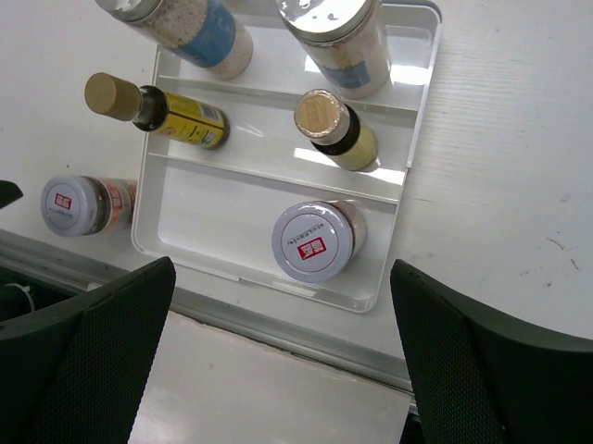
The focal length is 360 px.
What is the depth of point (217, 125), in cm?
35.7
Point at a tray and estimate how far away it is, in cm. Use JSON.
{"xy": [208, 205], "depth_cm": 40.2}
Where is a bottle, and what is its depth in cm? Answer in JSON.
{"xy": [178, 117], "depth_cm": 30.4}
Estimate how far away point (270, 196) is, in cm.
37.9
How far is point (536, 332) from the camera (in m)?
0.077
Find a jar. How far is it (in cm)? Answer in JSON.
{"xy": [318, 236], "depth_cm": 26.8}
